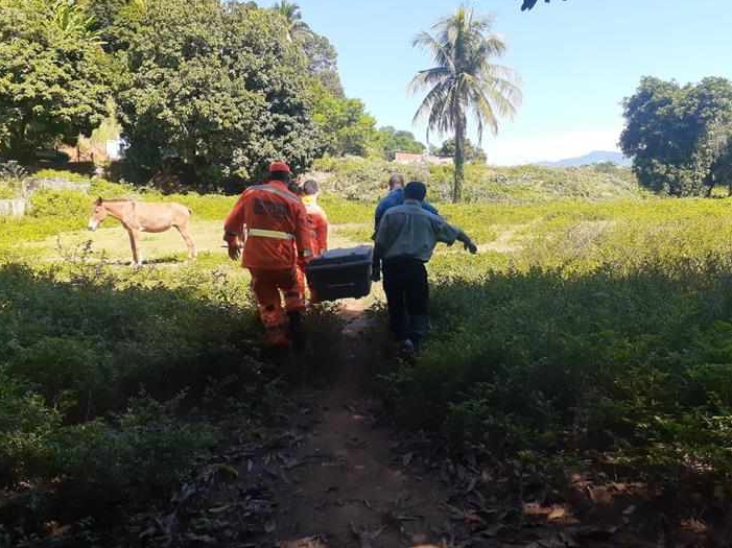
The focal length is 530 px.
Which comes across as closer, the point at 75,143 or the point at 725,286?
the point at 725,286

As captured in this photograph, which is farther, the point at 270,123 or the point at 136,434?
the point at 270,123

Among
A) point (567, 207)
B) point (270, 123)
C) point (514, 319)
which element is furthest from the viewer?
point (270, 123)

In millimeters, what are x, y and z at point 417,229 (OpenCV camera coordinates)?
(548, -481, 5705)

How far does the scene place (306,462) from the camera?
4.09m

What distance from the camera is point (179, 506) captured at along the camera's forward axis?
3.17 meters

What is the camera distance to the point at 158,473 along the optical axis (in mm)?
3077

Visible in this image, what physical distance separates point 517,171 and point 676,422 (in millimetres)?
38106

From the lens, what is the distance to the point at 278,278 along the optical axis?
5498 millimetres

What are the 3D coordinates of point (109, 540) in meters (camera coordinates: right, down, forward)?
(-1.34, 1.39, 2.77)

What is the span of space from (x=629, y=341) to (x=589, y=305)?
5.57 ft

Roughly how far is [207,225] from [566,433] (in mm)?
17911

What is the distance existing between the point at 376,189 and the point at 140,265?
21831 mm

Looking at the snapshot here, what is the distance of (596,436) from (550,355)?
72 centimetres

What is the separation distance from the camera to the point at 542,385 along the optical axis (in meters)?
3.89

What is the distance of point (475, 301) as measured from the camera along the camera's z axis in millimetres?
6530

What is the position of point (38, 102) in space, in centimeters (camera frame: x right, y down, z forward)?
(-1611, -841, 2613)

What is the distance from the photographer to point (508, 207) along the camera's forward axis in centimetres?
2226

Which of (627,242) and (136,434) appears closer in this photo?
(136,434)

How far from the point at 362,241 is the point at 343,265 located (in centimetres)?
919

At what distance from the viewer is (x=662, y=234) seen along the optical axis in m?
11.6

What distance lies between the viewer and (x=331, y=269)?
18.9 feet

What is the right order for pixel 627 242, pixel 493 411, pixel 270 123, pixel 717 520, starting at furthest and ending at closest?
pixel 270 123, pixel 627 242, pixel 493 411, pixel 717 520
